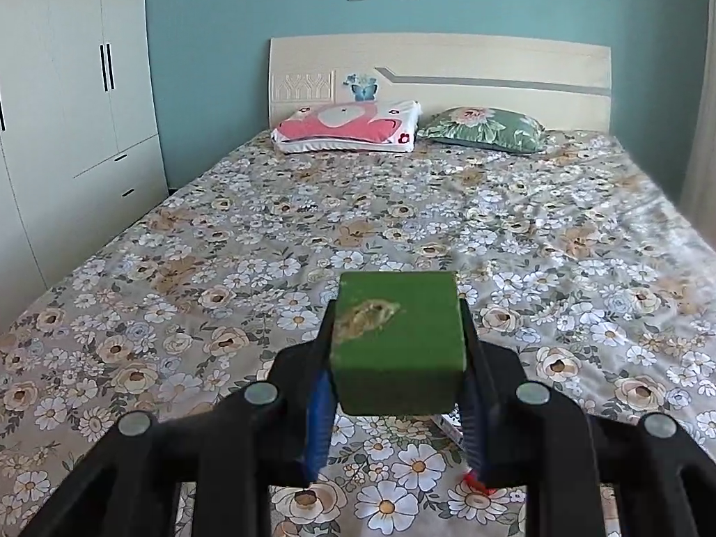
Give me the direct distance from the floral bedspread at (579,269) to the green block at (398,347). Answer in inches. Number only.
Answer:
38.8
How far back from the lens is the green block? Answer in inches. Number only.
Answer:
3.6
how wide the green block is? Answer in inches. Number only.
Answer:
1.2
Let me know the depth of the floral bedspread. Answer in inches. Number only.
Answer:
38.1
